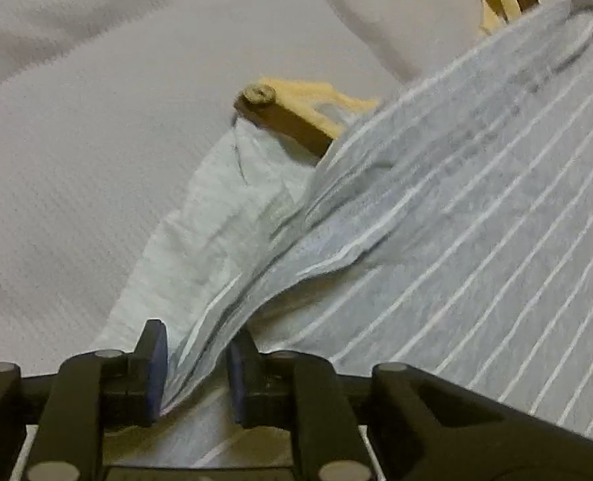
Of the point at (258, 94) and pixel (45, 315), which sits deeper in the scene?
Answer: The point at (258, 94).
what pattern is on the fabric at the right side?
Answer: It has thin, light diagonal stripes on a grey background.
Is pixel (591, 98) or pixel (528, 338) the nearer one?
Answer: Pixel (528, 338).
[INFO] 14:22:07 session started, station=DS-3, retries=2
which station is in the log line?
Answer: DS-3
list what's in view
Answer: Striped cloth, a paler piece of cloth, yellow-brown pieces near the top, a plain grey surface and black gripper jaws.
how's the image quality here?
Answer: A bit soft and grainy
